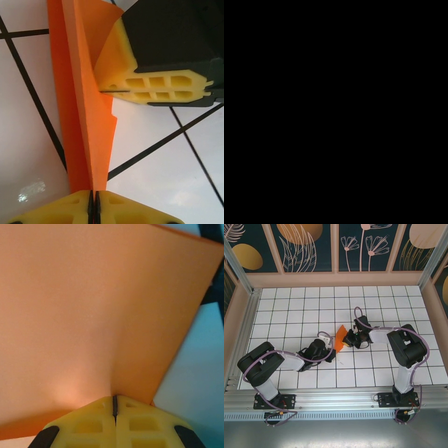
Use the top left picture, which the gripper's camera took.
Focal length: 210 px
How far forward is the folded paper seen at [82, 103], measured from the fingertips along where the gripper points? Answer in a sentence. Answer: Counting only the direction the gripper points, the folded paper seen at [82, 103] is ahead of the jaw tips by 0.037 meters.
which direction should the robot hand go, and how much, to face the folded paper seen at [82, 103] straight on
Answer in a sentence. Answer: For a straight-on approach to the folded paper seen at [82, 103], shift the end effector 0.007 meters to the left and 0.033 meters up.
